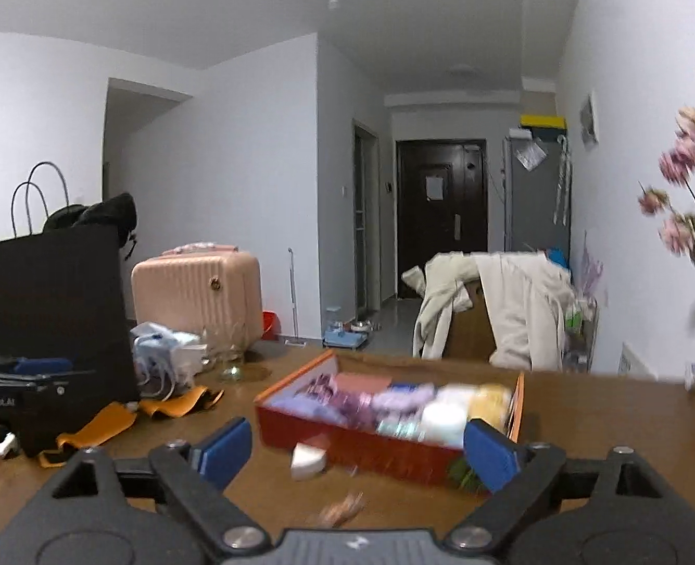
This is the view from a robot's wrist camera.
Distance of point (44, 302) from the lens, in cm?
44.9 cm
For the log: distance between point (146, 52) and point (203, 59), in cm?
58.1 cm
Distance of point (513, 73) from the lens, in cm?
336.9 cm
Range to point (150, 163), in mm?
3609 mm
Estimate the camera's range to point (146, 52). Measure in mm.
2644 mm
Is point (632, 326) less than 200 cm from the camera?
yes
